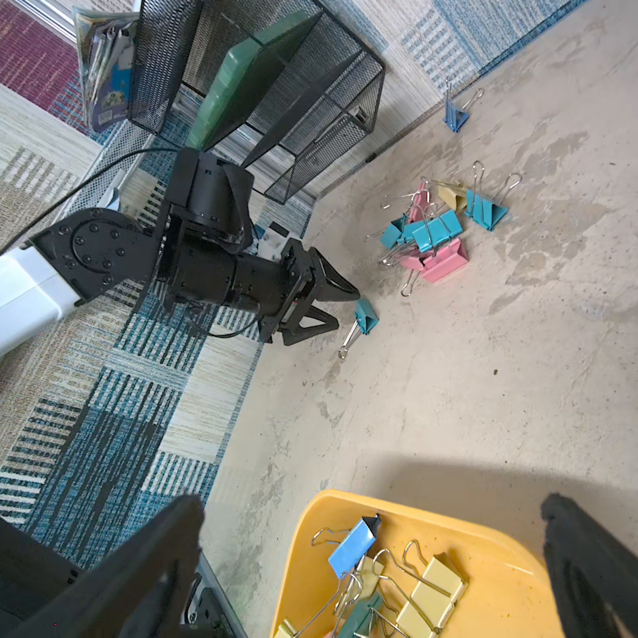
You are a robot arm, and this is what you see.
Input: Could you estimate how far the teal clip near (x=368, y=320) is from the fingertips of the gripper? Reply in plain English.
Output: My estimate: 15.3 in.
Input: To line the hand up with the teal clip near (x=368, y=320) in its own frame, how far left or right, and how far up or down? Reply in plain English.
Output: It's 0.3 in to the left and 5.2 in down.
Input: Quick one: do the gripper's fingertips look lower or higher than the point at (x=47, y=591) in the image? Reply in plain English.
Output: In the image, the gripper's fingertips appear higher than the point at (x=47, y=591).
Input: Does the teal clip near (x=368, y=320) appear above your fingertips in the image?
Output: Yes.
